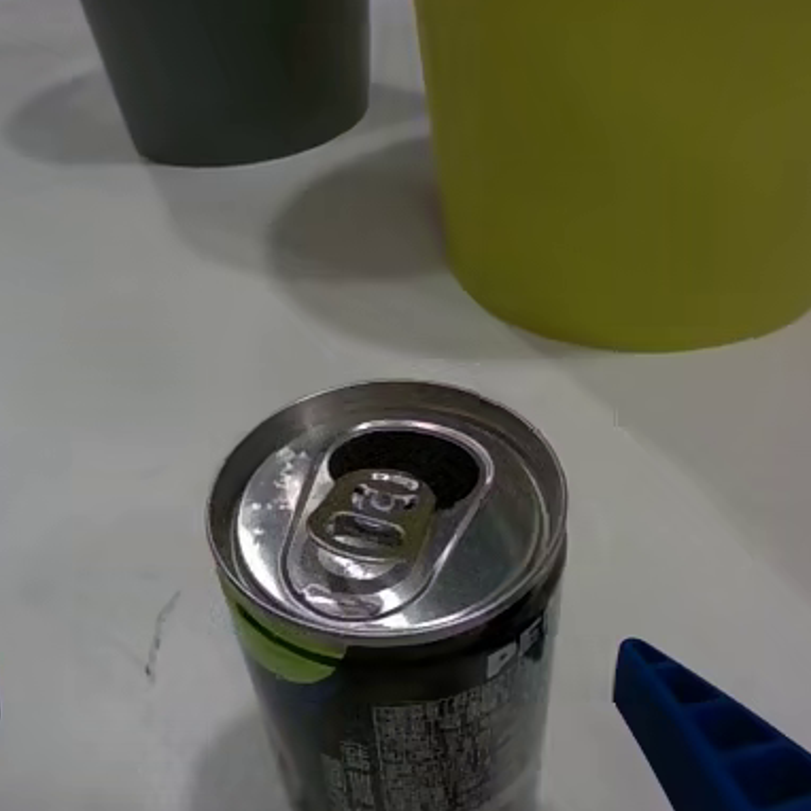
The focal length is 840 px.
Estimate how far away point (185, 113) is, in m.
0.47
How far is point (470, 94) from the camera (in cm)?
27.8
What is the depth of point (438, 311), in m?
0.34
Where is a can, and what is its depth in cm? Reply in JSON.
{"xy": [391, 663], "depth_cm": 10.7}
